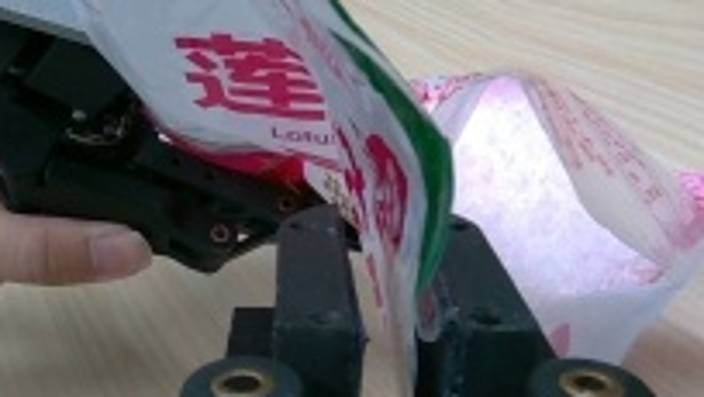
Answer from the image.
Prompt: Guess how far the spot at column 132, row 198 is from the lens. Use mm. Leave out the unit.
Response: 200

Prompt: I want the one farther from the camera, the spot at column 408, row 74 or the spot at column 201, row 250.
Response: spot at column 408, row 74

Prompt: So how far away from us is the spot at column 640, row 101 in this picture? Use mm. Leave out the unit.
Response: 333

